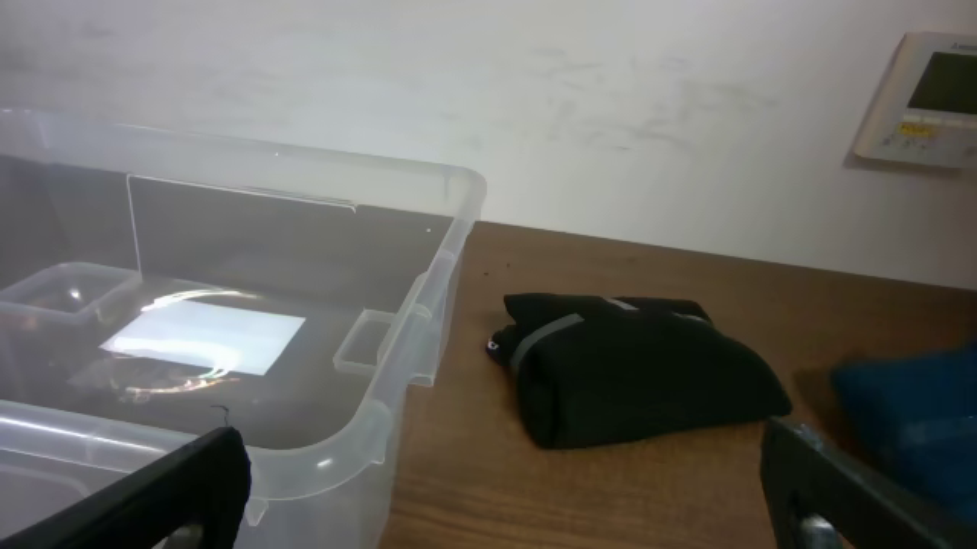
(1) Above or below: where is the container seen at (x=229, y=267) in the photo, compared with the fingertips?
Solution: above
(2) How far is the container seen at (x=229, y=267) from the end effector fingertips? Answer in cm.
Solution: 39.9 cm
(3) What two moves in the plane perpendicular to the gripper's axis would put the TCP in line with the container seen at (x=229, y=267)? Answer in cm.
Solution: 22.2 cm to the left, then 10.1 cm down
